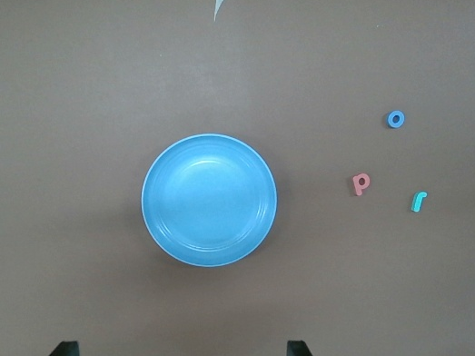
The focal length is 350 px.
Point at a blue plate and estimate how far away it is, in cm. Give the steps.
Location: (208, 202)
Edges: (142, 200), (276, 200)
Size in pixels = 276 - 142 = 134 px
True size ≈ 19.6 cm
Distance = focal length × true size / size in pixels = 350 × 19.6 / 134 = 51.2 cm
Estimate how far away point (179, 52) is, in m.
0.490
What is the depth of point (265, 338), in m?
0.596
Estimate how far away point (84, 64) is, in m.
0.487
